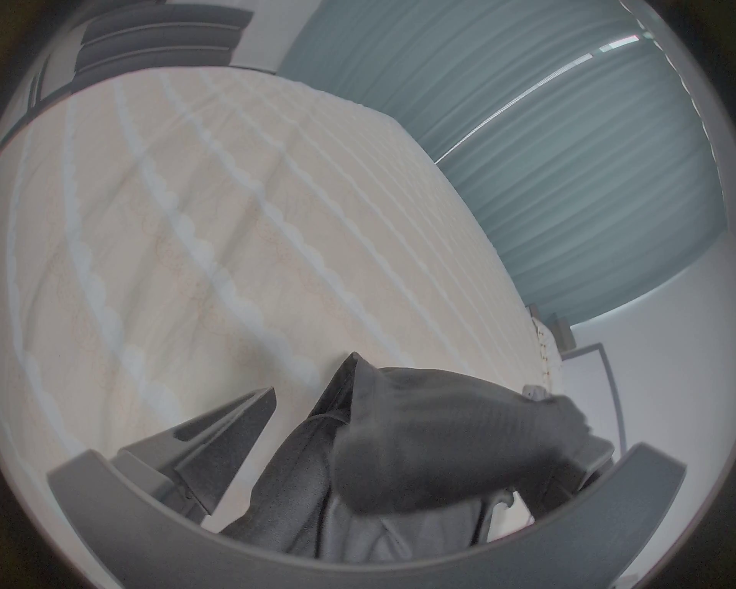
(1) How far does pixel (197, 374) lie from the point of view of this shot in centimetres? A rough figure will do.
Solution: I'd estimate 9 cm.
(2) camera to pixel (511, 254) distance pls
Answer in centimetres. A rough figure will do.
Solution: It's about 122 cm away.
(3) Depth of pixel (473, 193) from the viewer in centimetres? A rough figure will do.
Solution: Pixel (473, 193) sits about 113 cm away.
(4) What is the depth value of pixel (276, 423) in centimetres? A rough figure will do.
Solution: Approximately 11 cm.
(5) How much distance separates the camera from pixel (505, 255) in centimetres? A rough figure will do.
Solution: The depth is 124 cm.
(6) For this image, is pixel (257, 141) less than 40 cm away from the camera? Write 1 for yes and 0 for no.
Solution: 1
